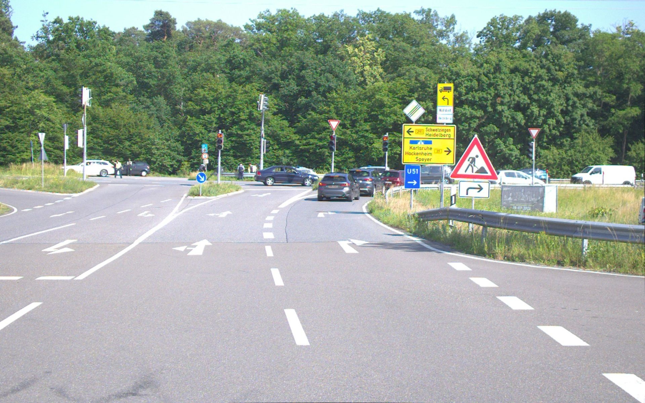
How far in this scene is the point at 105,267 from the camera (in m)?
19.0

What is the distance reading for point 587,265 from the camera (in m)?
19.7

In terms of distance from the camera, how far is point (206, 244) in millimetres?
24921

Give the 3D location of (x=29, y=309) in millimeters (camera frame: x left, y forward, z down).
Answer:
(3248, 12827, 1246)

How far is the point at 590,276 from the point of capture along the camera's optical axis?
1796 centimetres

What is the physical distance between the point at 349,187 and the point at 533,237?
36223 millimetres

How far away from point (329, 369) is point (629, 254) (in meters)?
11.6

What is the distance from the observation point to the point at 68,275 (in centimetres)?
1746

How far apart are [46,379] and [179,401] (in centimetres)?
131

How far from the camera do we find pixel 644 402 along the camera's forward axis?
25.9 ft

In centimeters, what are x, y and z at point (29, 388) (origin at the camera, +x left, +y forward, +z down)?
(207, 820, 135)

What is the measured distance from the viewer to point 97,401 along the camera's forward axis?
7828 millimetres

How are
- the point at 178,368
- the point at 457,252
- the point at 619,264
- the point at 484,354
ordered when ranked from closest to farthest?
the point at 178,368
the point at 484,354
the point at 619,264
the point at 457,252

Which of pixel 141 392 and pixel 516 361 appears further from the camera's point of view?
pixel 516 361

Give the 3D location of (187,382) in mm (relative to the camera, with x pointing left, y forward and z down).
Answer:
(980, 8512, 1360)

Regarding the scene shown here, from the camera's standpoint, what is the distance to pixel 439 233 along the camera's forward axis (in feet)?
89.8

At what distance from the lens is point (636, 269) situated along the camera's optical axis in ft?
60.6

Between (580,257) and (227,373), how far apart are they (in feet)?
40.7

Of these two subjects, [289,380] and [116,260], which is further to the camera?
[116,260]

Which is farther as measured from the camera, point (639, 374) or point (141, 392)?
point (639, 374)

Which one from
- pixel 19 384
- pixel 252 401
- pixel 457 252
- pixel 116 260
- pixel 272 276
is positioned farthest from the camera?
pixel 457 252

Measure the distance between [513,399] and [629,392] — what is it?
957 millimetres

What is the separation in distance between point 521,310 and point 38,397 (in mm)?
6868
